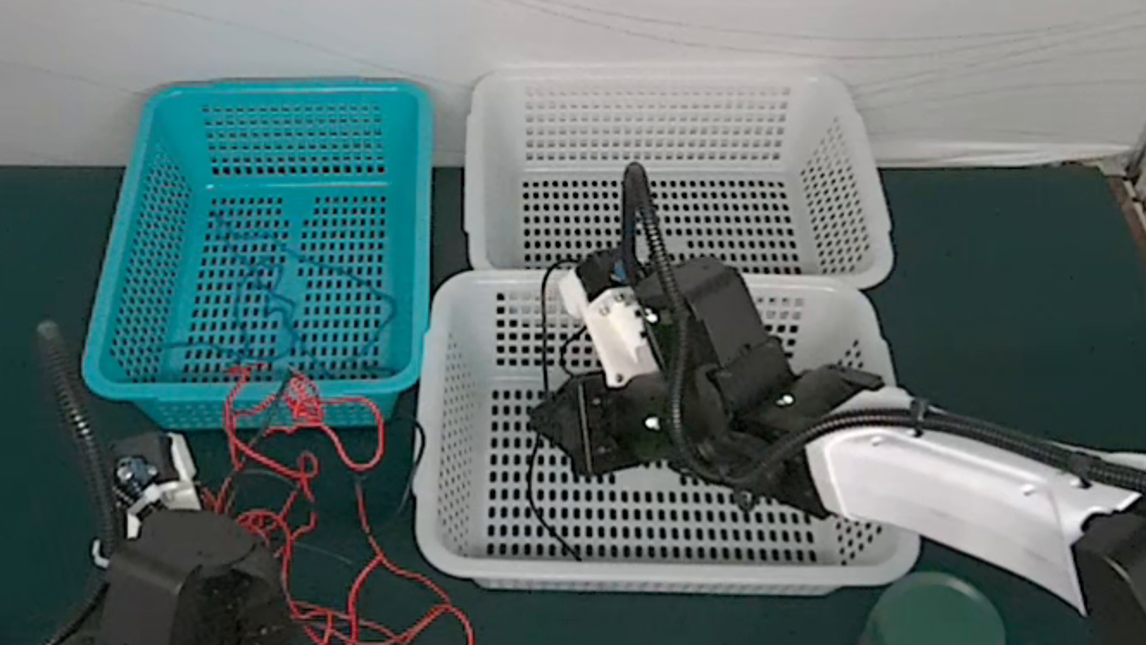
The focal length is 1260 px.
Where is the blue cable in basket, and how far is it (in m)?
(309, 304), 1.134 m
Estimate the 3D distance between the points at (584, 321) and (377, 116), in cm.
41.3
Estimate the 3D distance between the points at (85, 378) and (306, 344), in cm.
20.6
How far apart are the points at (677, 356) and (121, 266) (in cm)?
50.6
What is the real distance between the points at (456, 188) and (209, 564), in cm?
53.6
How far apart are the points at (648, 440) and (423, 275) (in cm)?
28.7
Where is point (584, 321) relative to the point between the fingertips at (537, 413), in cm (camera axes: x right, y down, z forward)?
3.0, -6.9, -6.9
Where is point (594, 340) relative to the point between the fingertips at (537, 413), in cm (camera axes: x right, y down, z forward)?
3.7, -5.7, -7.8
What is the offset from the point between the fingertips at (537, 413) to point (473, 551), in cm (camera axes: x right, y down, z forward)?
-4.8, 10.9, 3.6
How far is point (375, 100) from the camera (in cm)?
118.1
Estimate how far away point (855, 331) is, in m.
0.999
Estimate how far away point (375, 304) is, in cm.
113.4
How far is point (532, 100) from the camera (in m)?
1.203
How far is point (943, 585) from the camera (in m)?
0.848
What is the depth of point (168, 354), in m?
1.088
